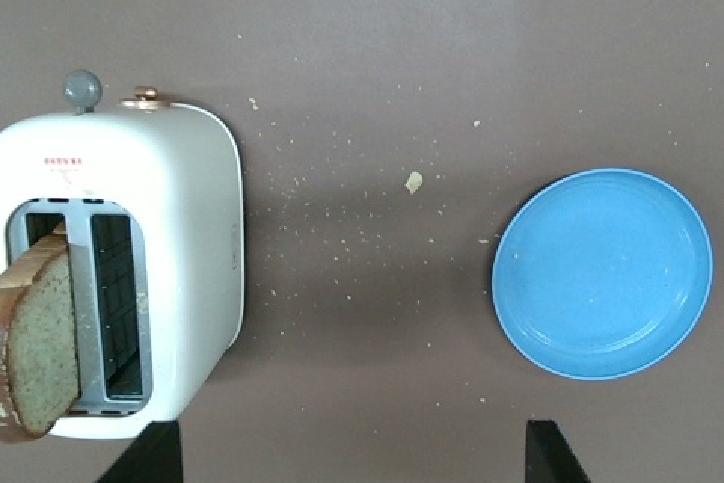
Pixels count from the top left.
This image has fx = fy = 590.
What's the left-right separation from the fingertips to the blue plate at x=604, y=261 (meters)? About 0.204m right.
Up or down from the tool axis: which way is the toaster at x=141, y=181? The gripper should go up.
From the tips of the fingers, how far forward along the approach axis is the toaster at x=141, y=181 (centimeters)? About 20.4cm along the axis.
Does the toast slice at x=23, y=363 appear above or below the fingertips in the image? The toast slice at x=23, y=363 appears above the fingertips in the image.
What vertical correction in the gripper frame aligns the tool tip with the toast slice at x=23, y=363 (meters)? The gripper should go 0.037m down.
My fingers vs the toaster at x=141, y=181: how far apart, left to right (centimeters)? 14.6cm left.
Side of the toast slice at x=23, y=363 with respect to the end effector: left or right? Left.
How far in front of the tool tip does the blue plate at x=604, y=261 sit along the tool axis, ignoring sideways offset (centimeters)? Around 37.3cm to go.
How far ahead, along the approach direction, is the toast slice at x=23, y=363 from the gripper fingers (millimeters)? 158mm along the approach axis.
